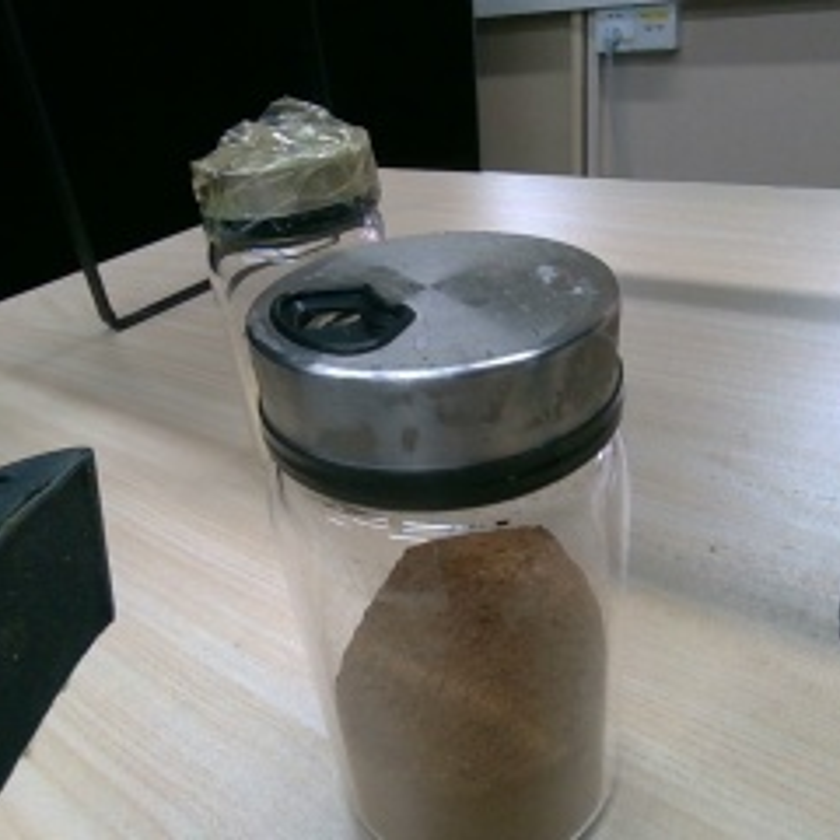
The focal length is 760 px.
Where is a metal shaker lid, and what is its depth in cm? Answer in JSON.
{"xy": [435, 341], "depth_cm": 9.7}
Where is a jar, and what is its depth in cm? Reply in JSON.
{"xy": [285, 183], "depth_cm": 21.5}
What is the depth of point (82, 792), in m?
0.170
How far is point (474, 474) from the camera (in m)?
0.097
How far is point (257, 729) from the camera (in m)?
0.180
